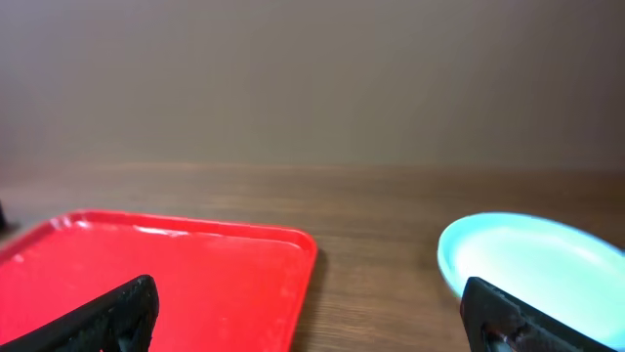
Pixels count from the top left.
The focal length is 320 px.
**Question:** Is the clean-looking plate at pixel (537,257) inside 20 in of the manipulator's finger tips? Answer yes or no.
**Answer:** Yes

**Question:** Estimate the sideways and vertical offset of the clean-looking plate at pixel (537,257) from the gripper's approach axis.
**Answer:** Right by 10.2 in, down by 6.5 in

